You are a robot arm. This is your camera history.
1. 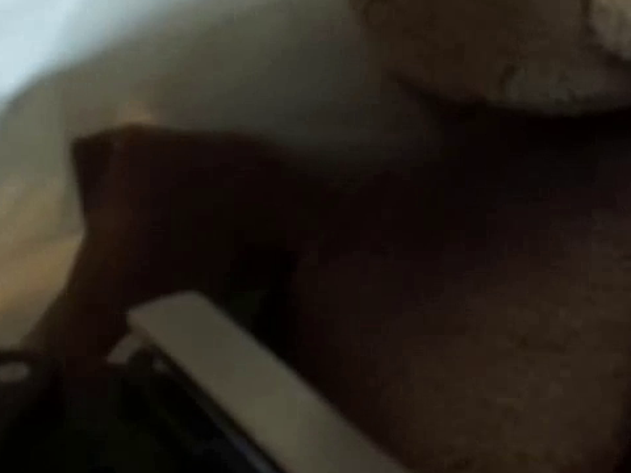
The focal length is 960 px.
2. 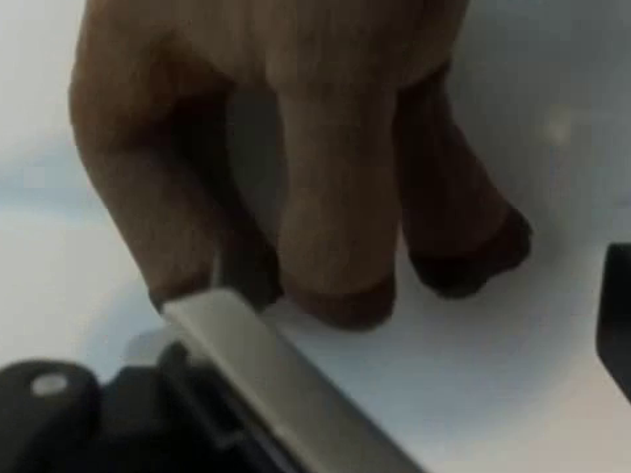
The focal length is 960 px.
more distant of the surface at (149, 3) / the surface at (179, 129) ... the surface at (179, 129)
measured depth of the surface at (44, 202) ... 29.7cm
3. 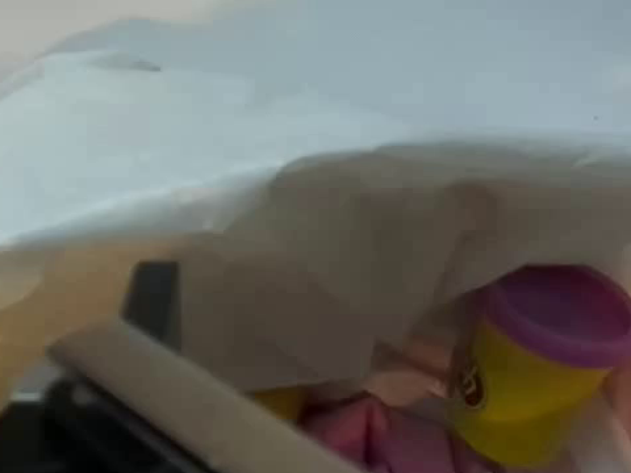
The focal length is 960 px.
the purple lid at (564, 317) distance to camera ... 27.3cm
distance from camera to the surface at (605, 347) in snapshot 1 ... 12.0cm
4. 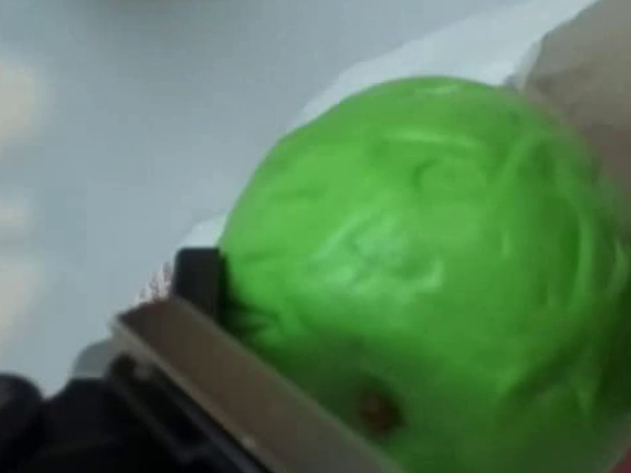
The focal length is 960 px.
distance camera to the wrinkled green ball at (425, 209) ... 13.4cm
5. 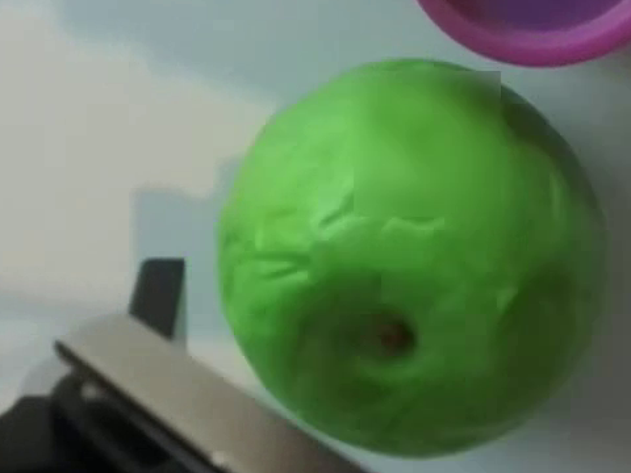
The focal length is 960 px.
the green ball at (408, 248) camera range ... 15.2cm
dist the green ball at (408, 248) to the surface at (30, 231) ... 14.6cm
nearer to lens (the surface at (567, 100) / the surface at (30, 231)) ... the surface at (567, 100)
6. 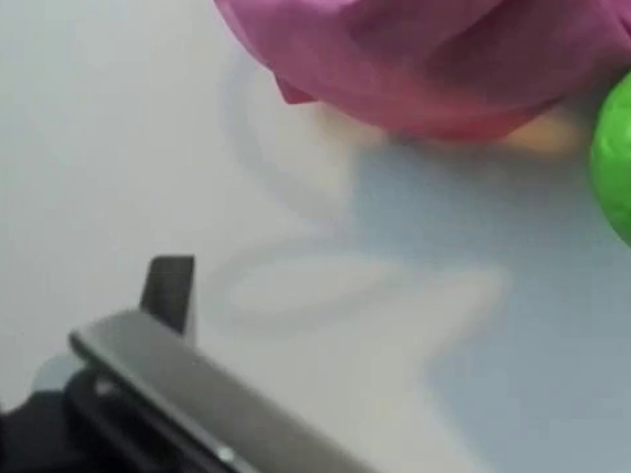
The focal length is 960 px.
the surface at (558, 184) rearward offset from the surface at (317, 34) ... 6.8cm
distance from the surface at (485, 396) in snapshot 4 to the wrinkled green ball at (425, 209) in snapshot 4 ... 2.6cm
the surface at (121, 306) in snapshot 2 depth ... 30.7cm
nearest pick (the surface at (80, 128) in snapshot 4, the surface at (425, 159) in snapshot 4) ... the surface at (425, 159) in snapshot 4
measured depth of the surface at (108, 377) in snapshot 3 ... 11.2cm
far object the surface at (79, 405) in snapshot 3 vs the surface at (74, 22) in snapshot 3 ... the surface at (74, 22) in snapshot 3
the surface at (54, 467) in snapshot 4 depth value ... 10.5cm
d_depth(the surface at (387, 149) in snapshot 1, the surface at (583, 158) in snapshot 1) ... 2.2cm
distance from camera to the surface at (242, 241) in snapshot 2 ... 23.6cm
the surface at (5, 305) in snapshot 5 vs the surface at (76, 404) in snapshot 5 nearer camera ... the surface at (76, 404) in snapshot 5
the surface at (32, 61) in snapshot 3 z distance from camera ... 30.2cm
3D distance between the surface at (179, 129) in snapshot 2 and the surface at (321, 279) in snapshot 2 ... 5.4cm
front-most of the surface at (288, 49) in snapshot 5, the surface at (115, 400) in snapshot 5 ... the surface at (115, 400) in snapshot 5
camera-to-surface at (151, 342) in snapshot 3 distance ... 12.1cm
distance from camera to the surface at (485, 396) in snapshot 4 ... 13.1cm
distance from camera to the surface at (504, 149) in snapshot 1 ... 13.1cm
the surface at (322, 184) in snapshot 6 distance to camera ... 44.3cm
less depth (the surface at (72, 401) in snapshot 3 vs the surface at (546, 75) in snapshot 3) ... the surface at (72, 401) in snapshot 3
